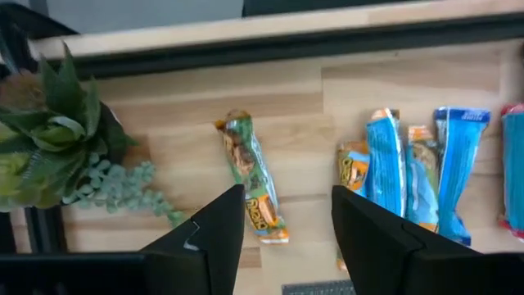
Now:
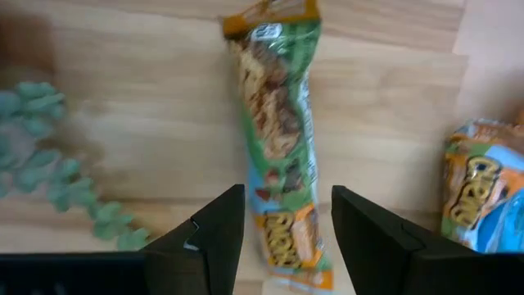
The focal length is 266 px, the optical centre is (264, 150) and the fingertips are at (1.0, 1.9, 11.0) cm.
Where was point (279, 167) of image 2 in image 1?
[247, 178]
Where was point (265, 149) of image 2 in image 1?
[239, 172]
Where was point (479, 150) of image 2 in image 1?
[346, 154]
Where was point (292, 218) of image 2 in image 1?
[257, 201]
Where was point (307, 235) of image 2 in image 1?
[267, 209]
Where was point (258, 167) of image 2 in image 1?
[237, 180]
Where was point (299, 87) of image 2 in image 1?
[250, 143]
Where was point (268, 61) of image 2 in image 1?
[233, 135]
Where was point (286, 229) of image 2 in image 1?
[256, 207]
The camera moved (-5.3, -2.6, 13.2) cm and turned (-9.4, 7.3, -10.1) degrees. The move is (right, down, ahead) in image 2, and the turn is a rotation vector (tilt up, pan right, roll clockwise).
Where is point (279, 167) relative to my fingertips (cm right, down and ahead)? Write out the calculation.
Same point in image 1: (247, 178)
Lens distortion: small
Without the rotation = (247, 178) rotated by (9.4, -7.3, 10.1) degrees = (212, 128)
Shift in x = 212 - 279 = -67 px
Pixels from centre = 212 - 264 = -52 px
Depth = (focal length × move right - pixels from centre × move ahead) / shift = (266 × (-5.3) - (-52) × 13.2) / (-67) = (-1409.8 - (-686.4)) / (-67) = -723.4 / (-67) = 10.8 cm
Right of the camera = (x - centre x) × depth / focal length = (279 - 264) × 10.8 / 266 = 0.6 cm
Down from the camera = (y - centre y) × depth / focal length = (167 - 150) × 10.8 / 266 = 0.7 cm
Offset = (right, down, depth) - fingertips = (0.6, 0.7, 10.8) - (1.0, 1.9, 11.0) = (-0.4, -1.2, -0.2) cm
Between the fingers? maybe
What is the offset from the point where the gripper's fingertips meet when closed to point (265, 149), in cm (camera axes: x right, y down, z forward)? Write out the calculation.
Same point in image 1: (239, 172)
Lens distortion: small
Without the rotation = (239, 172) rotated by (9.4, -7.3, 10.1) degrees = (205, 121)
Shift in x = 205 - 265 = -60 px
Pixels from centre = 205 - 264 = -59 px
Depth = (focal length × move right - pixels from centre × move ahead) / shift = (266 × (-5.3) - (-59) × 13.2) / (-60) = (-1409.8 - (-778.8)) / (-60) = -631 / (-60) = 10.5 cm
Right of the camera = (x - centre x) × depth / focal length = (265 - 264) × 10.5 / 266 = 0.0 cm
Down from the camera = (y - centre y) × depth / focal length = (149 - 150) × 10.5 / 266 = 0.0 cm
Offset = (right, down, depth) - fingertips = (0.0, 0.0, 10.5) - (1.0, 1.9, 11.0) = (-1.0, -1.9, -0.5) cm
Between the fingers? no
